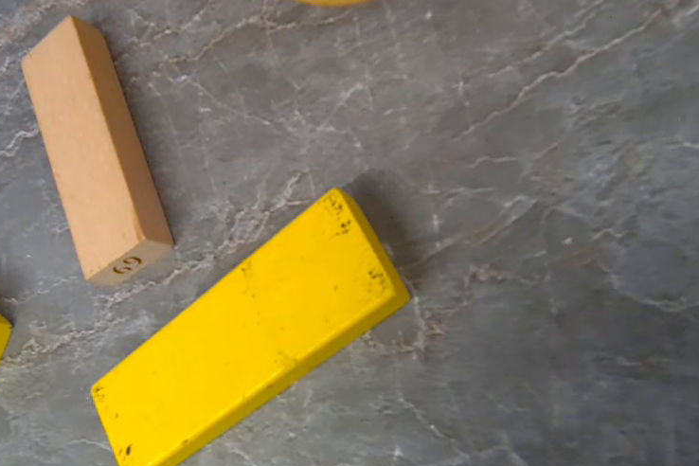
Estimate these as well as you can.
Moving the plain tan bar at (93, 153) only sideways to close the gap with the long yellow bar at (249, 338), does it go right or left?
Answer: right
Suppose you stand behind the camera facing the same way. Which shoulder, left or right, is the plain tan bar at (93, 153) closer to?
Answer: left
